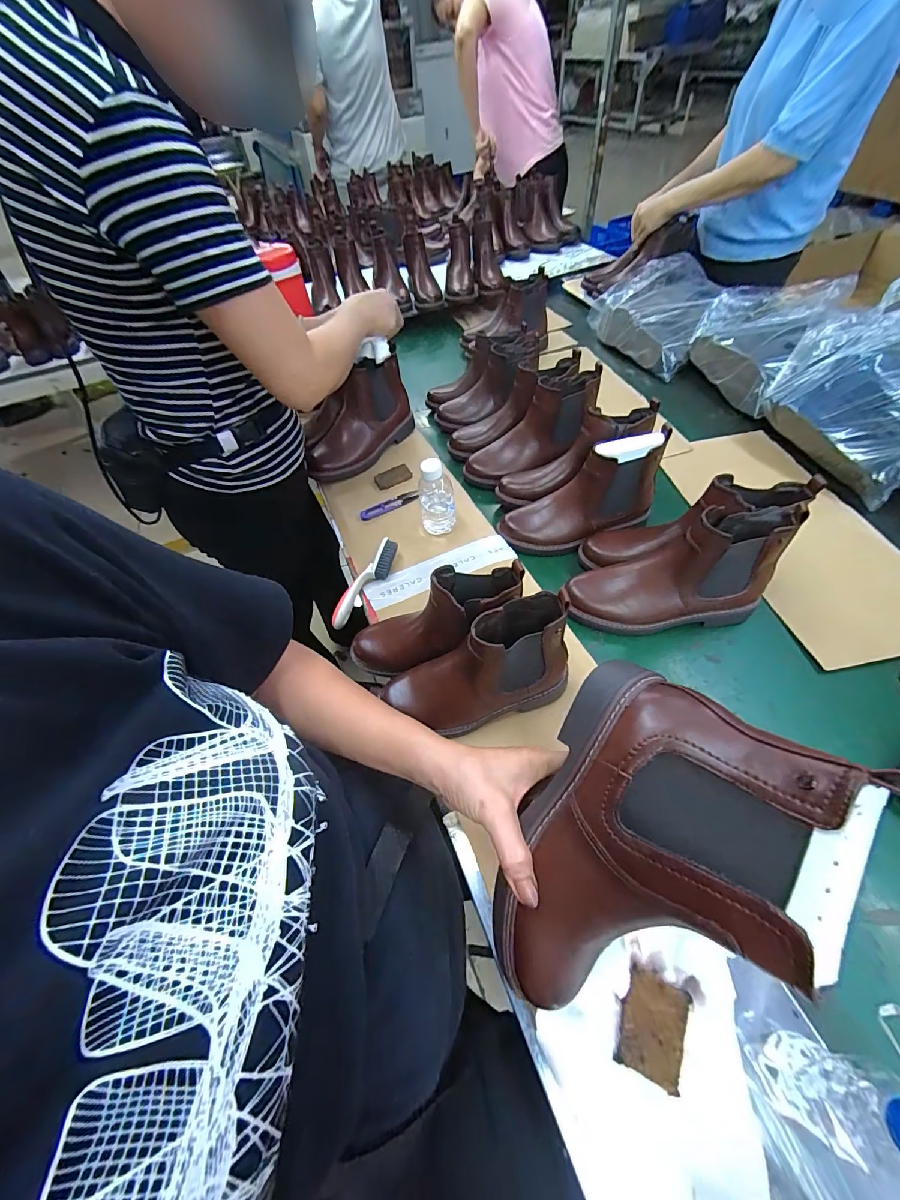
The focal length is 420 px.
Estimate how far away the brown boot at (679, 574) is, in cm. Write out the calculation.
Edges: (565, 584), (780, 559)
True span across the line of sight ≈ 30.8 cm
Span in pixels = sqrt((780 - 565)^2 + (584 - 559)^2) = 216 px
Distance = focal length * true span / span in pixels = 420 * 30.8 / 216 = 59.9 cm
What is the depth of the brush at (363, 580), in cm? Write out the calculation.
Edges: (395, 543), (334, 628)
True span across the line of sight ≈ 16.9 cm
Span in pixels = sqrt((395 - 334)^2 + (628 - 543)^2) = 105 px
Distance = focal length * true span / span in pixels = 420 * 16.9 / 105 = 67.6 cm
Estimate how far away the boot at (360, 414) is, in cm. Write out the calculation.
Edges: (395, 353), (314, 480)
True span across the line of sight ≈ 30.2 cm
Span in pixels = sqrt((395 - 314)^2 + (480 - 353)^2) = 151 px
Distance = focal length * true span / span in pixels = 420 * 30.2 / 151 = 84.0 cm
